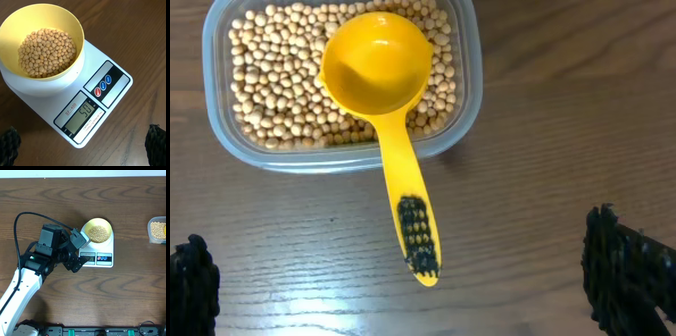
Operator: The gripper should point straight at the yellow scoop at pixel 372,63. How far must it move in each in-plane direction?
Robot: Left: 1.0cm, up: 1.4cm.
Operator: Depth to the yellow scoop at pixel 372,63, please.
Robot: 22.7cm.
